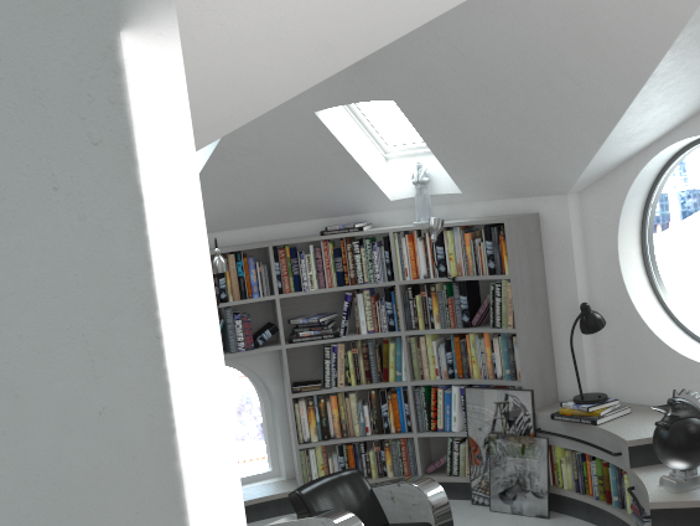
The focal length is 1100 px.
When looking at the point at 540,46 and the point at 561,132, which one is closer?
the point at 540,46

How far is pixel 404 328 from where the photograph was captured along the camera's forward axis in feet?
26.7

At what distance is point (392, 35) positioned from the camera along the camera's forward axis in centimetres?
405

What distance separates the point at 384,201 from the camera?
326 inches

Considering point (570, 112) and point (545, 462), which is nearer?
point (570, 112)

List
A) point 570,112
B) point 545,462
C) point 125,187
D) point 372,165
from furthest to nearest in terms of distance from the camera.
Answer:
point 372,165 → point 545,462 → point 570,112 → point 125,187

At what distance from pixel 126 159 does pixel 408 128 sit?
63.9 ft

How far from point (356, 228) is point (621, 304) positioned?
2002 millimetres

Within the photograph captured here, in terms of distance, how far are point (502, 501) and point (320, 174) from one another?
2.66 m

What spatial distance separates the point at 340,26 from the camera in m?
3.83

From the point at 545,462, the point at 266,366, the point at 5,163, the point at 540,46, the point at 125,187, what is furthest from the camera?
the point at 266,366

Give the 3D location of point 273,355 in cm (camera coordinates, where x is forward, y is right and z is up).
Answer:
(854, -60, -72)

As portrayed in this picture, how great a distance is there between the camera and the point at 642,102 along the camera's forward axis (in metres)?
6.10

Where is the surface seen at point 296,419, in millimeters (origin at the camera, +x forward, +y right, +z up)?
(8297, -402, -1186)

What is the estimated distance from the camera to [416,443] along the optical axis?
819 cm

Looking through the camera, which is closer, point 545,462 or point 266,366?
point 545,462

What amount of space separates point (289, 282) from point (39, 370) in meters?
5.87

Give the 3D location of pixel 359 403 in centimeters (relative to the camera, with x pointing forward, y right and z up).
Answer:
(827, 8, -106)

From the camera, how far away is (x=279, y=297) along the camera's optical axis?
26.8 feet

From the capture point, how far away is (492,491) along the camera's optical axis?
305 inches

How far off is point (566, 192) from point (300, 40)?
160 inches

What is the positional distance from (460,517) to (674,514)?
2.07 meters

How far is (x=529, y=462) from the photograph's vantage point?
7.55m
